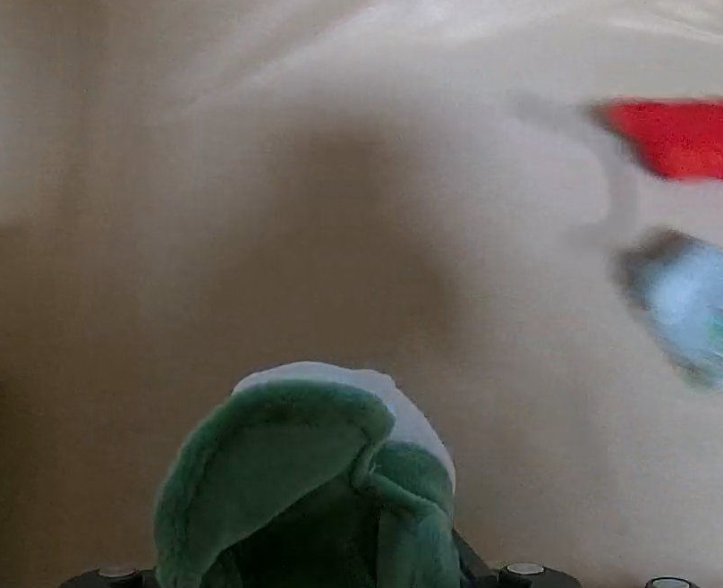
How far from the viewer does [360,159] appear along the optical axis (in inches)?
15.90

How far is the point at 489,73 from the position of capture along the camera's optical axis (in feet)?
1.417

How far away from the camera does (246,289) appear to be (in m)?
0.363

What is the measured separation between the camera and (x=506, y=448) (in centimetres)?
28.8

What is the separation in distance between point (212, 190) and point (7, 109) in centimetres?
16.2

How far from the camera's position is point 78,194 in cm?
41.2

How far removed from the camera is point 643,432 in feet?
0.919

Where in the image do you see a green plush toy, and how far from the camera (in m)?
[312,549], 0.101 m

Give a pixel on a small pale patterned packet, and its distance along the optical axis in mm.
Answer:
[715, 308], 276 mm

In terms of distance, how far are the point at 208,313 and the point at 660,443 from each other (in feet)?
0.803

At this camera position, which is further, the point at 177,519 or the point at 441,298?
the point at 441,298

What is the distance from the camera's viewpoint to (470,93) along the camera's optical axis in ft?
1.386

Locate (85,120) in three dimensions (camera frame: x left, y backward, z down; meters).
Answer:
(0.192, -0.428, -0.129)

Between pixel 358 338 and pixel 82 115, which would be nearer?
pixel 358 338

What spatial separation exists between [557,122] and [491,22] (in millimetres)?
115

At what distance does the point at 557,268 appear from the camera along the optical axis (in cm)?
33.8

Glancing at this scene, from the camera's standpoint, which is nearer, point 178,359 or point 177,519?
point 177,519

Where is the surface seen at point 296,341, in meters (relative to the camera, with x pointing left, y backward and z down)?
(0.033, -0.337, 0.024)

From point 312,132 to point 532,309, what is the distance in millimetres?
189
